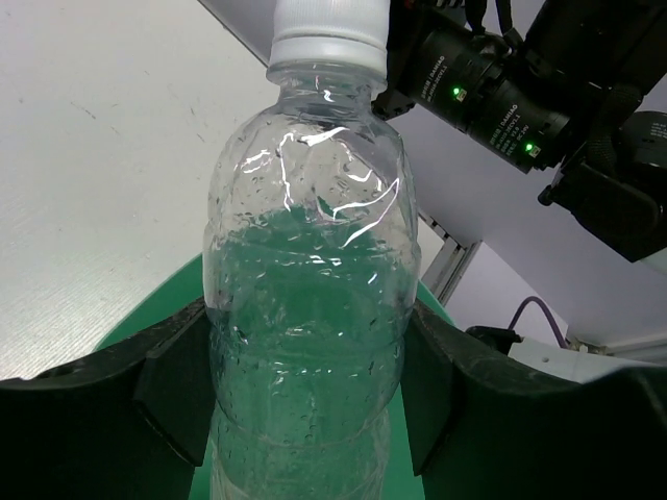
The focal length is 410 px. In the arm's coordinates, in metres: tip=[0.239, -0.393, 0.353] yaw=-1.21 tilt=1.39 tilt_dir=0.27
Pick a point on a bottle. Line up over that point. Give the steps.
Bottle: at (307, 281)
Where the gripper would land: (310, 299)
Error right in the image ≈ -0.019 m
Error up in the image ≈ -0.013 m, ignoring height (the point only appears above the landing spot because of the viewpoint)
Image right, in the arm's axes = (cos(yaw), sin(yaw)) = (cos(-1.21), sin(-1.21)) = (0.353, -0.936)
Image up, in the arm's axes = (-sin(yaw), cos(yaw)) = (0.936, 0.353)
Move = error right · image right + error up · image up = -0.019 · (0.353, -0.936) + (-0.013) · (0.936, 0.353) = (-0.019, 0.013) m
New position = tip + move = (0.239, -0.393) + (-0.019, 0.013) = (0.220, -0.380) m
Distance to move = √((-0.019)² + 0.013²) = 0.023 m
Lined up to begin with (within 0.02 m)? 0.023 ≥ 0.02, so no
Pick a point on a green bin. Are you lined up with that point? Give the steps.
Green bin: at (177, 295)
Where the gripper would land: (310, 299)
Error right in the image ≈ -0.039 m
Error up in the image ≈ 0.023 m
Image right, in the arm's axes = (cos(yaw), sin(yaw)) = (cos(-1.21), sin(-1.21)) = (0.353, -0.936)
Image up, in the arm's axes = (-sin(yaw), cos(yaw)) = (0.936, 0.353)
Move = error right · image right + error up · image up = -0.039 · (0.353, -0.936) + 0.023 · (0.936, 0.353) = (0.008, 0.045) m
New position = tip + move = (0.239, -0.393) + (0.008, 0.045) = (0.247, -0.348) m
Distance to move = √(0.008² + 0.045²) = 0.046 m
Lined up (within 0.02 m)? 0.046 ≥ 0.02, so no
